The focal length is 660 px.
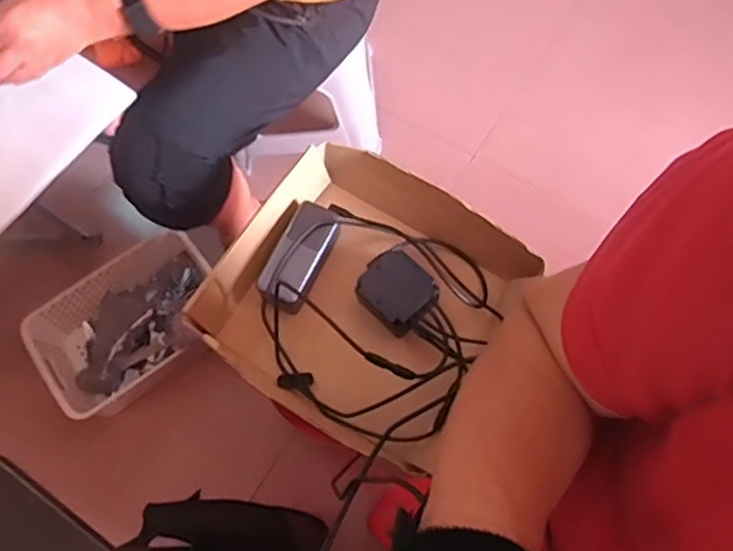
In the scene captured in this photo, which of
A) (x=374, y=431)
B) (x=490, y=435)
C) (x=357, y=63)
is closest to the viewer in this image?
(x=490, y=435)

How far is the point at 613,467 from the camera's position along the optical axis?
337 mm

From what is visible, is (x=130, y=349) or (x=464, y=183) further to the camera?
(x=464, y=183)

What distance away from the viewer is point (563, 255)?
48.66 inches

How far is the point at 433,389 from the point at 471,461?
0.448m

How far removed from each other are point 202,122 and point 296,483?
2.072ft

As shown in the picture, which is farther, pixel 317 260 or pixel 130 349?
pixel 130 349

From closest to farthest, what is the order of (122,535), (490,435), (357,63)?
(490,435) → (122,535) → (357,63)

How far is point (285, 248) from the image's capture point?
0.792 metres

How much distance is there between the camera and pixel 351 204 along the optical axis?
2.825 ft

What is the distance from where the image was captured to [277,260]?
2.594ft

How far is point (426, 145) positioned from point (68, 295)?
698 mm

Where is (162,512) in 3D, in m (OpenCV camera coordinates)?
(-0.257, 0.297, 0.832)

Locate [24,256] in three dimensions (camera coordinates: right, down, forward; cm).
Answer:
(-57.2, -3.2, 110.8)

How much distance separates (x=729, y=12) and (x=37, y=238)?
152.8 cm

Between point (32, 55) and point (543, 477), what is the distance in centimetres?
64.4

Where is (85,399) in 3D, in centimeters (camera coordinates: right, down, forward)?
(-45.4, 20.0, 107.1)

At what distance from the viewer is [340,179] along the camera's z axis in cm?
85.4

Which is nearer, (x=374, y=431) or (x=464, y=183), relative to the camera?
(x=374, y=431)

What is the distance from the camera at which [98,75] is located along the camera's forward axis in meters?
0.756

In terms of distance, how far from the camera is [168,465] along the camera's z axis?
107.2 cm

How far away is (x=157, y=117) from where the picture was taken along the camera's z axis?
30.87 inches

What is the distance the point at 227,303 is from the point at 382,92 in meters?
0.711
